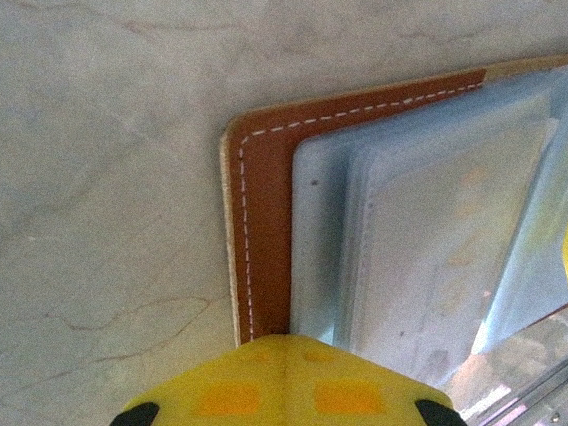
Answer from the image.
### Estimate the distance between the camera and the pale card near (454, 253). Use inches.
3.9

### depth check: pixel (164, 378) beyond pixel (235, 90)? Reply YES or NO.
YES

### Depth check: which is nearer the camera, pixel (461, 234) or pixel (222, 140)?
pixel (222, 140)

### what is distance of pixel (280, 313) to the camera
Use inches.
3.4

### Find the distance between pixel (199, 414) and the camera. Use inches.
2.5

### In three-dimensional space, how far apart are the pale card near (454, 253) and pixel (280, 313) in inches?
1.8

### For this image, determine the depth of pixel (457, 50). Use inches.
3.2

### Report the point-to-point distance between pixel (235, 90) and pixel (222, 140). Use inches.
0.3

